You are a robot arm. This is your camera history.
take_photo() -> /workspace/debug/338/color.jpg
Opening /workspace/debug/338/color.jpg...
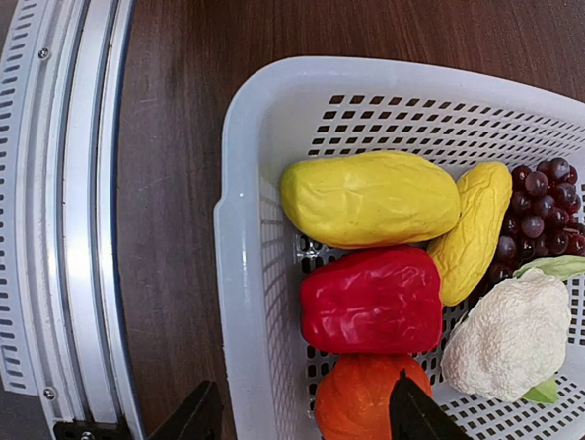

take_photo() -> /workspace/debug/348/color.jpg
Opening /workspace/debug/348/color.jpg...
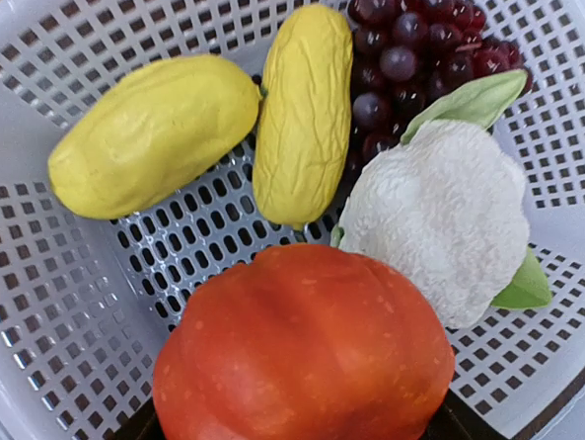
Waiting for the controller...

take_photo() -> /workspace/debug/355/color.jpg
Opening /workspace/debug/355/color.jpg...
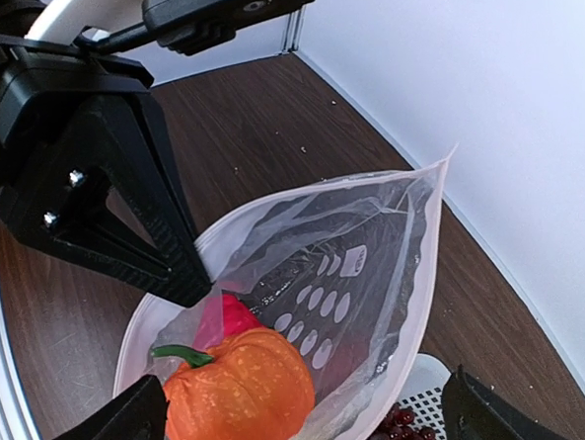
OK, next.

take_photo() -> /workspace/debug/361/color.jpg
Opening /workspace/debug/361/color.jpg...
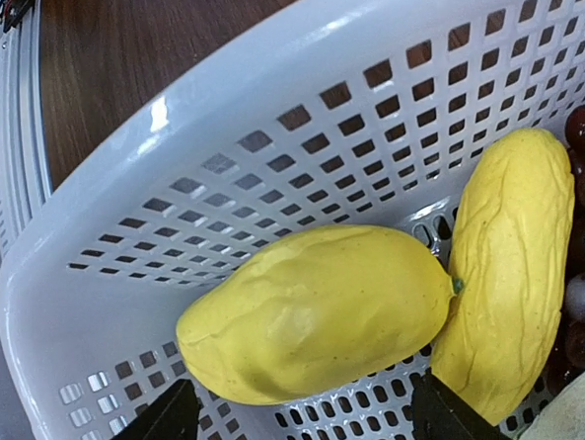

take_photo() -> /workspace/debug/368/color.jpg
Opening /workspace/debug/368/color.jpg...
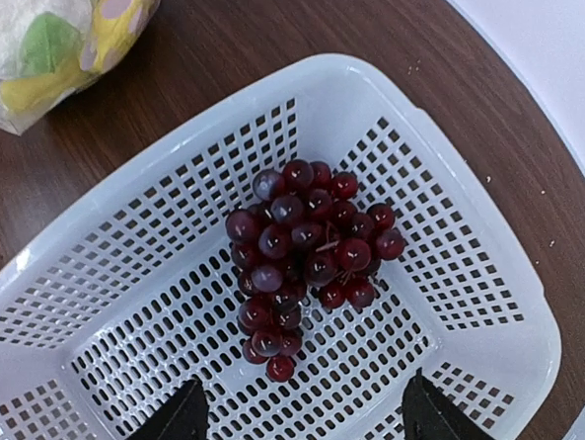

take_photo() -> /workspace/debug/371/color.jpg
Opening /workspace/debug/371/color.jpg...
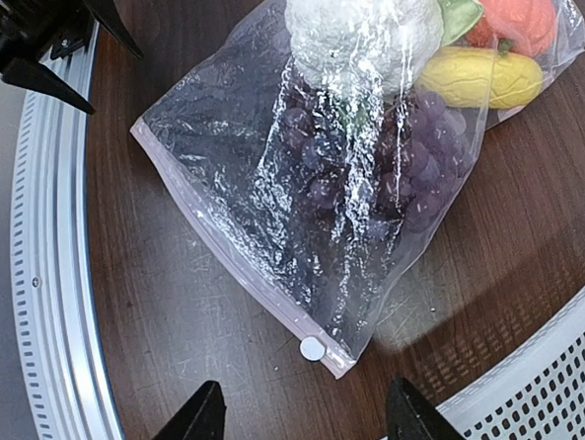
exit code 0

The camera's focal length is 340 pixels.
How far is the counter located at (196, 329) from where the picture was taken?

240 millimeters

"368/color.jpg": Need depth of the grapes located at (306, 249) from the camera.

203 millimeters

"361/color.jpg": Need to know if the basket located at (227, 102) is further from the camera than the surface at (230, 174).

no

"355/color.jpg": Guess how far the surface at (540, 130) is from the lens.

376 millimeters

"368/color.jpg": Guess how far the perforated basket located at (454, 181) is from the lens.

176 millimeters

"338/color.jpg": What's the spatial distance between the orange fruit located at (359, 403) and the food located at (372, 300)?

61 millimeters

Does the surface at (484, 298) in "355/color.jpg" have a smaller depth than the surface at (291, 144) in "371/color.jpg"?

no

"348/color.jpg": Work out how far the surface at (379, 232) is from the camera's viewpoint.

139 millimeters

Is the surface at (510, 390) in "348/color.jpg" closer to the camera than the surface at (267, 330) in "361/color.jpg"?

no

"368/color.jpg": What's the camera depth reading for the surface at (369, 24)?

319 millimeters

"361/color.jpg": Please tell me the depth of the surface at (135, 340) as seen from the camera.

131 millimeters

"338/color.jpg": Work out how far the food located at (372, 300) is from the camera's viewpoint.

176 millimeters

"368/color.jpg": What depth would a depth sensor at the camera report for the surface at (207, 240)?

245 millimeters

